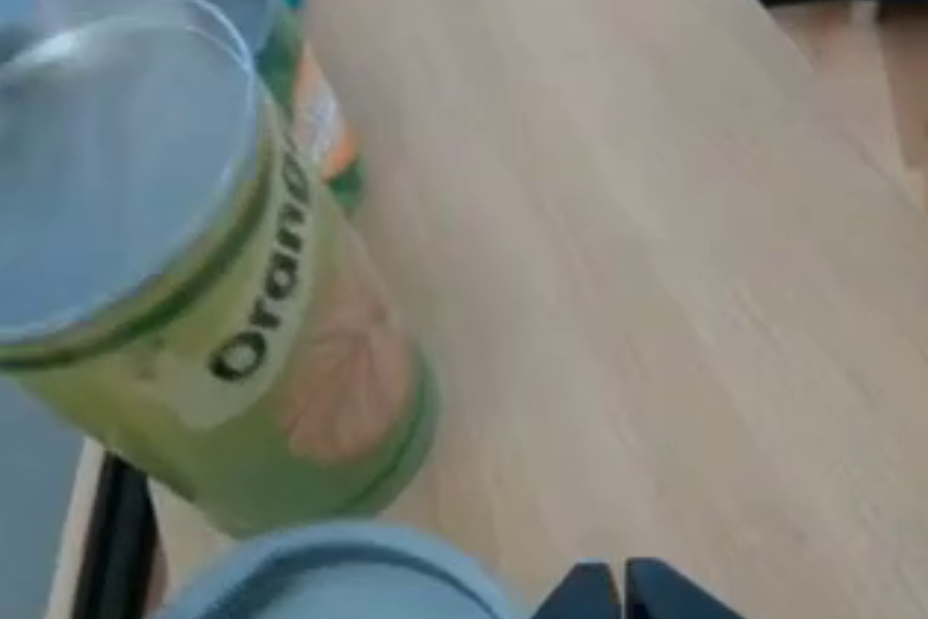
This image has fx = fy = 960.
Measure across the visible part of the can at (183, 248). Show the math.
True span ≈ 6.0 cm
Edges: (71, 418), (273, 113)
Span in pixels = √((273 − 71)² + (418 − 113)²) = 366 px
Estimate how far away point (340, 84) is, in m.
0.280
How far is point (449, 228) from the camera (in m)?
0.249
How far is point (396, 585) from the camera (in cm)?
12.5
